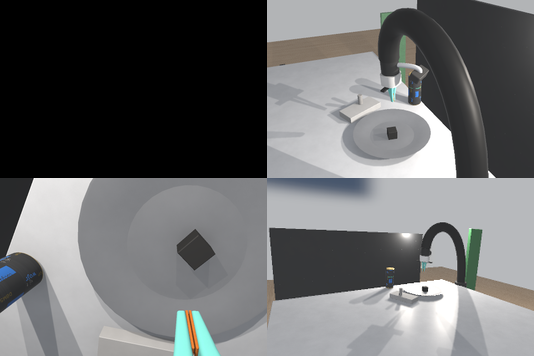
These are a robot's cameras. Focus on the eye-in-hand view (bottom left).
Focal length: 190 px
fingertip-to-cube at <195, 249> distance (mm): 103
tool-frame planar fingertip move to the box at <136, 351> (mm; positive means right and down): (-56, 169)
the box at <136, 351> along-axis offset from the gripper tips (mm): 106
